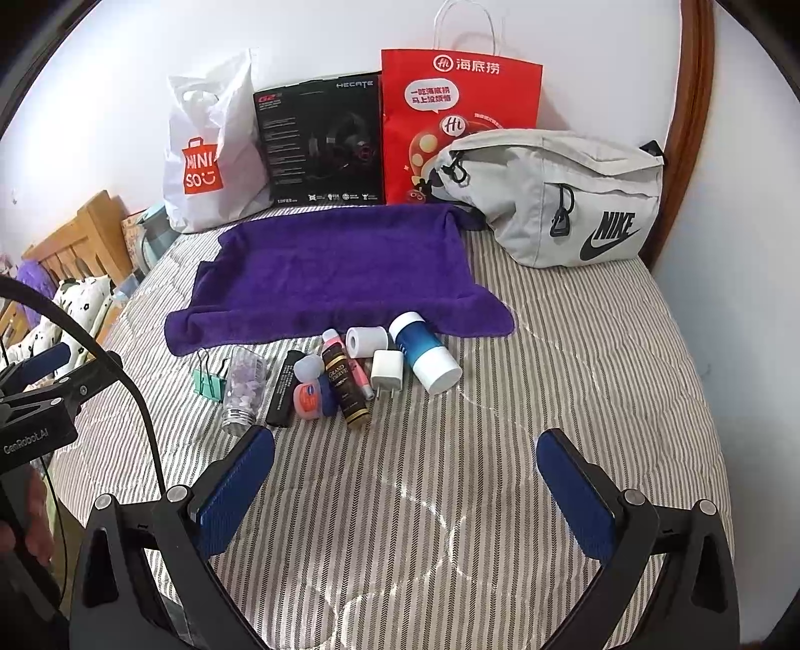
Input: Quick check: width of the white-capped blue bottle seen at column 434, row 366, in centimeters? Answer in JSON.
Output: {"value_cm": 3.4}
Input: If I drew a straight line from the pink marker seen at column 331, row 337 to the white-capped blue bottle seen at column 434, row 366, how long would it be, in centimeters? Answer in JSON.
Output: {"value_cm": 11.1}
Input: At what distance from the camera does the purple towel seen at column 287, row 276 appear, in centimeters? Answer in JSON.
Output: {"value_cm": 37.3}
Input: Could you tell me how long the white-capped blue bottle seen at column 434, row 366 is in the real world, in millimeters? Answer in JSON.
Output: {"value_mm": 80}
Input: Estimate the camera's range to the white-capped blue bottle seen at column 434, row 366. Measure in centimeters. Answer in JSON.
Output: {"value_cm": 25.6}
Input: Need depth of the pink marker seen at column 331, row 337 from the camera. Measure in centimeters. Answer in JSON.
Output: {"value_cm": 30.2}
